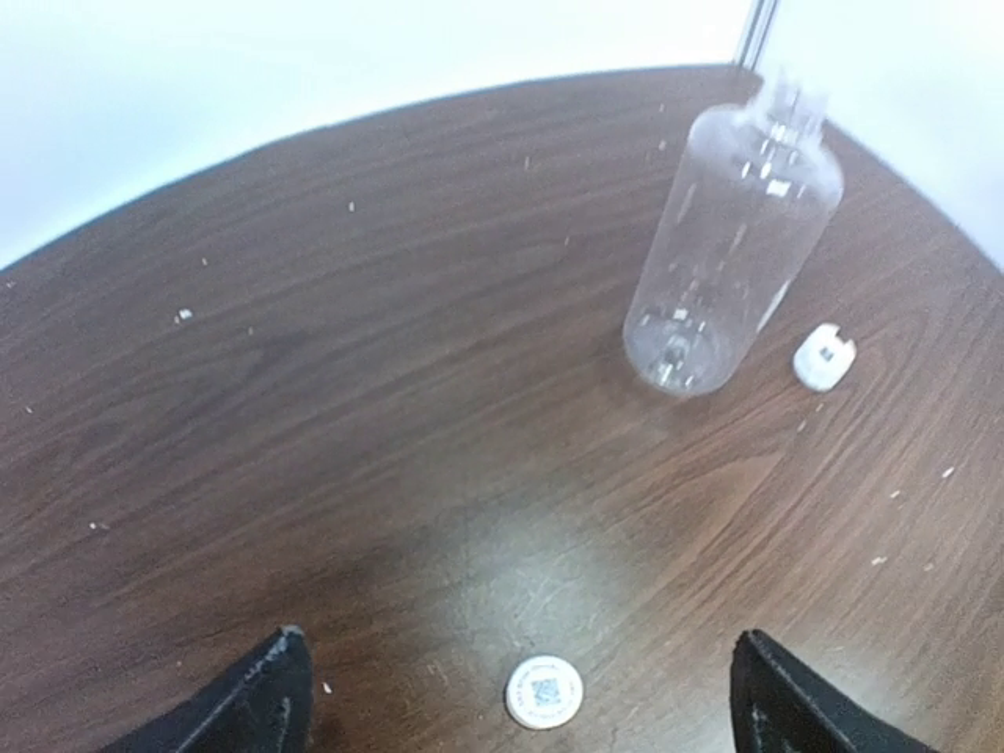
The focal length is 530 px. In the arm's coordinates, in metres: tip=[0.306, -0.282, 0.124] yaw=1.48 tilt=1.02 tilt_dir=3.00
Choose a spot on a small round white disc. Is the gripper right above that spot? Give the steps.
Small round white disc: at (545, 683)
Where the gripper would land: (498, 688)
Error right in the image ~ 0.018 m
Error up in the image ~ 0.002 m
Image right, in the arm's axes = (cos(yaw), sin(yaw)) = (cos(1.48), sin(1.48)) = (0.091, 0.996)
Image up, in the arm's axes = (-sin(yaw), cos(yaw)) = (-0.996, 0.091)
Move = error right * image right + error up * image up = 0.018 * (0.091, 0.996) + 0.002 * (-0.996, 0.091) = (0.000, 0.018) m
New position = tip + move = (0.306, -0.282) + (0.000, 0.018) = (0.306, -0.264) m
Distance to move = sqrt(0.000**2 + 0.018**2) = 0.018 m
Lined up (within 0.02 m)? 0.018 < 0.02, so yes
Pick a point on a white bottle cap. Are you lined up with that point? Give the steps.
White bottle cap: at (824, 356)
Where the gripper would land: (498, 688)
Error right in the image ~ 0.194 m
Error up in the image ~ 0.171 m
Image right, in the arm's axes = (cos(yaw), sin(yaw)) = (cos(1.48), sin(1.48)) = (0.091, 0.996)
Image up, in the arm's axes = (-sin(yaw), cos(yaw)) = (-0.996, 0.091)
Move = error right * image right + error up * image up = 0.194 * (0.091, 0.996) + 0.171 * (-0.996, 0.091) = (-0.153, 0.209) m
New position = tip + move = (0.306, -0.282) + (-0.153, 0.209) = (0.153, -0.073) m
Distance to move = sqrt((-0.153)**2 + 0.209**2) = 0.259 m
Lined up (within 0.02 m)? 0.259 >= 0.02, so no
